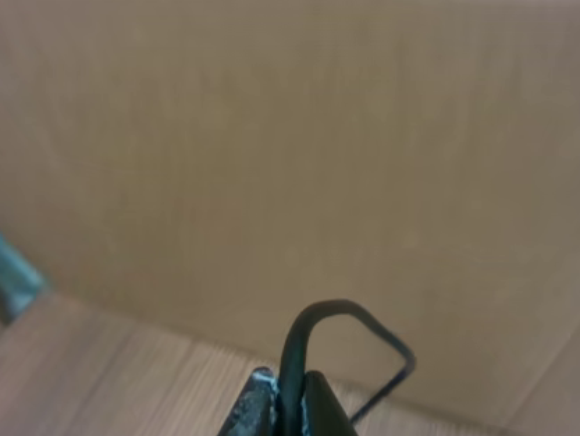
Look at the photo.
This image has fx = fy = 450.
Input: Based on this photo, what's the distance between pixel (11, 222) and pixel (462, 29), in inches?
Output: Straight line: 19.8 in.
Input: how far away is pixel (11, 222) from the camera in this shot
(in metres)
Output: 0.501 m, roughly.
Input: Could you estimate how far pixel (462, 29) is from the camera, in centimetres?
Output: Close to 17.5 cm.
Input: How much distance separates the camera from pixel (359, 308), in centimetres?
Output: Roughly 34.2 cm.
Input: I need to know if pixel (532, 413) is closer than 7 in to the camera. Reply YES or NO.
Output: NO
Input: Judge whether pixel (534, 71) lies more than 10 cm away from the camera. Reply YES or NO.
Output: YES
